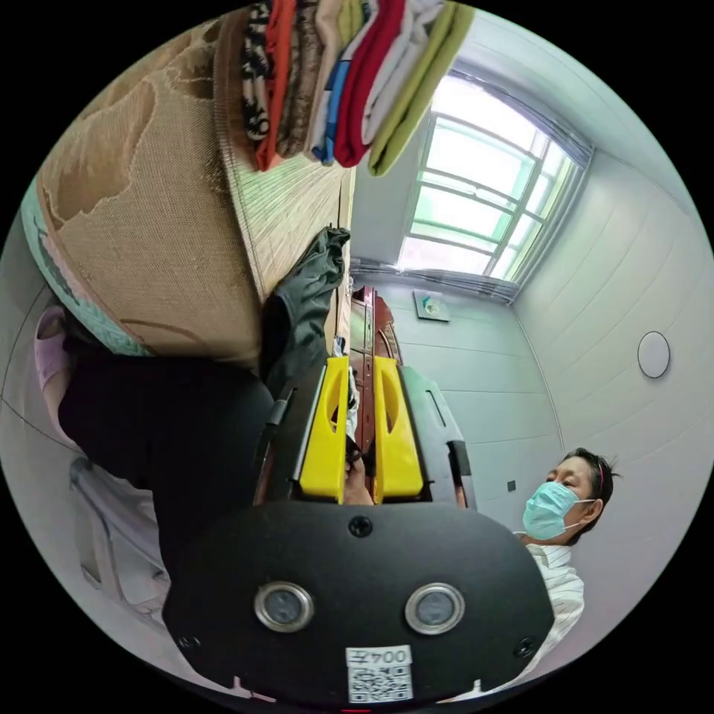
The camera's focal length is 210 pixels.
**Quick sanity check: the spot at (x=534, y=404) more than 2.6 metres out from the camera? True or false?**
True.

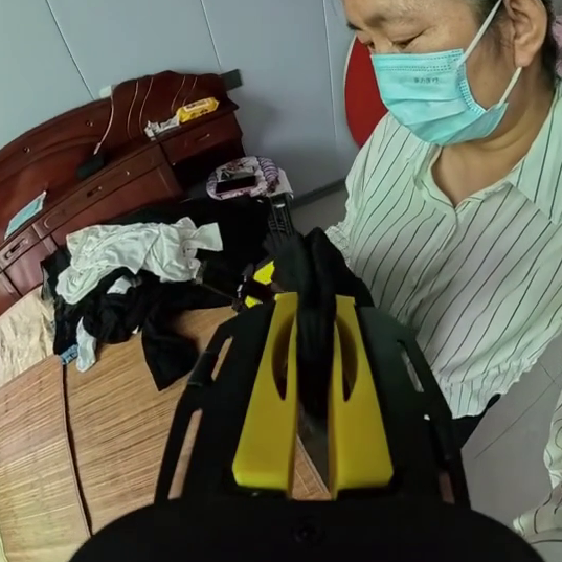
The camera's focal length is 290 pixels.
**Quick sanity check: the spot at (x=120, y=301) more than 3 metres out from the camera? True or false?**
False.

